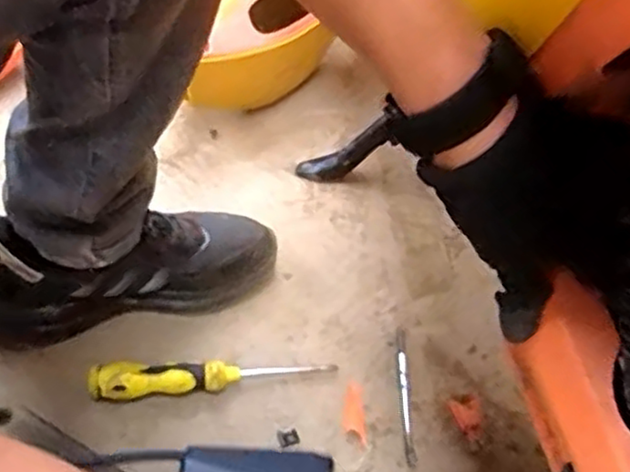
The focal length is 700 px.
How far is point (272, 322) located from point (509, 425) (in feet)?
0.74

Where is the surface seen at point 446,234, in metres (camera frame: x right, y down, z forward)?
(0.144, -0.002, 0.768)

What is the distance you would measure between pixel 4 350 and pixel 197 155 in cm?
32.7

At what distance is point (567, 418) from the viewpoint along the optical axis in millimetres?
349

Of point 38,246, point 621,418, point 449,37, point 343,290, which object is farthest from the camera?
point 343,290

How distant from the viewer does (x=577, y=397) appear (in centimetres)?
34.3

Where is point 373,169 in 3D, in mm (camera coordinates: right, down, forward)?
(69, -78, 830)

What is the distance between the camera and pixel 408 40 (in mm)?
288

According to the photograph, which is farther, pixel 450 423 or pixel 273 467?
pixel 450 423

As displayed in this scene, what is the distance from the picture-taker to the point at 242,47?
2.544 feet

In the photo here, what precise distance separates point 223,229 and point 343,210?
0.532 feet

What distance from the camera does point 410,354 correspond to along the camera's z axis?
628 millimetres

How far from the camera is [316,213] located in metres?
0.76

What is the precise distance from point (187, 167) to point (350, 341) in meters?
0.29

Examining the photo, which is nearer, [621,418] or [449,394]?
[621,418]

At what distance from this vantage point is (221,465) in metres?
0.31

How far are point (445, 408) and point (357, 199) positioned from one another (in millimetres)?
268

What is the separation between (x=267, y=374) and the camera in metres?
0.59

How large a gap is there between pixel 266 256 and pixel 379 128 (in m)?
0.22

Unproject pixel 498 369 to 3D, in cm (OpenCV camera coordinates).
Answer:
(16.8, 12.2, 64.3)

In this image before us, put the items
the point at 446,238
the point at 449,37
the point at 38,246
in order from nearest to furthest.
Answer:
the point at 449,37 → the point at 38,246 → the point at 446,238

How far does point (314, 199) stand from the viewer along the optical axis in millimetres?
766

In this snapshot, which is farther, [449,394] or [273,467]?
[449,394]
